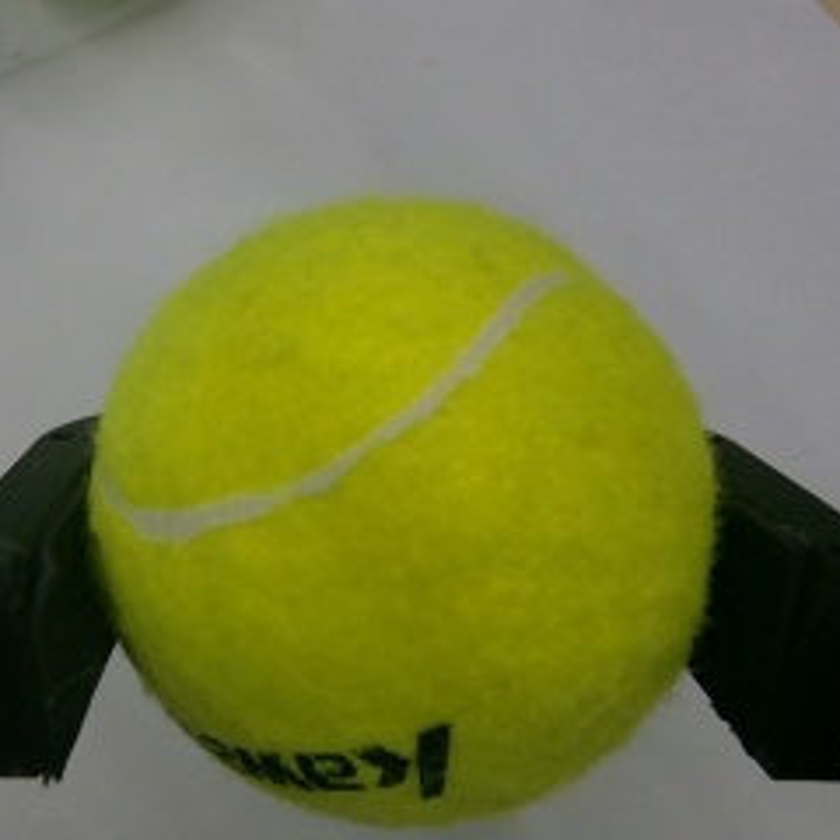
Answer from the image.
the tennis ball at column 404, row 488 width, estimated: 0.059 metres
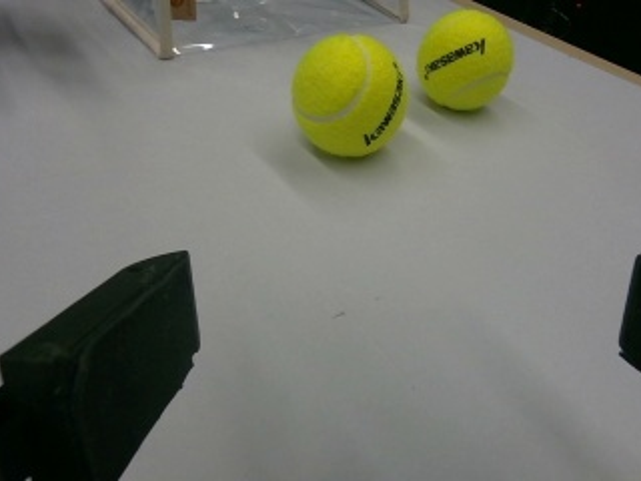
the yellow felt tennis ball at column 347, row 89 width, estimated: 0.061 metres
